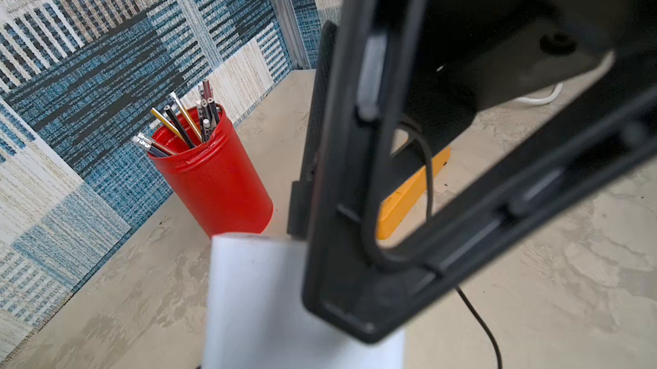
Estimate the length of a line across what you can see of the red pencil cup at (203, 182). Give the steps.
Actual span ≈ 9.6 cm
Opposite edges: (178, 196), (249, 159)
Apparent span = √((249 - 178)² + (196 - 159)²) = 80 px
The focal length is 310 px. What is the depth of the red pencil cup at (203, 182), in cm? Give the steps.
Distance = focal length · actual span / apparent span = 310 · 9.6 / 80 = 37.2 cm
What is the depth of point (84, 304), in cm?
45.9
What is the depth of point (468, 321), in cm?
27.2
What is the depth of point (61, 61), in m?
0.460
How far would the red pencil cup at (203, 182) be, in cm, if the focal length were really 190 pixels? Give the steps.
Distance = focal length · actual span / apparent span = 190 · 9.6 / 80 = 22.8 cm
